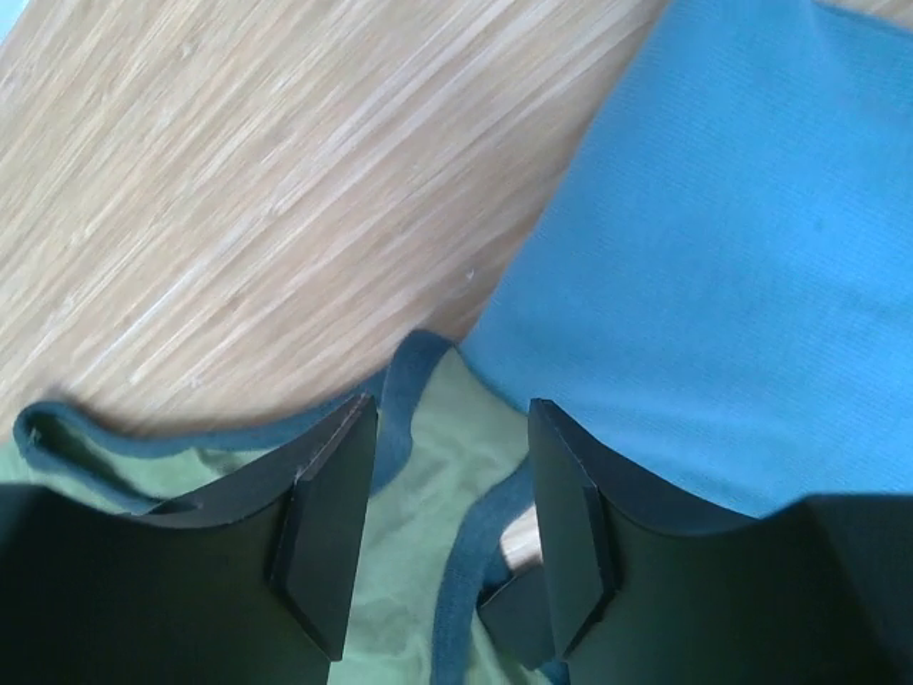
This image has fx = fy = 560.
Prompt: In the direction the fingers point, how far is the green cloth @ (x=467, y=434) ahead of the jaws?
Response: 3.5 cm

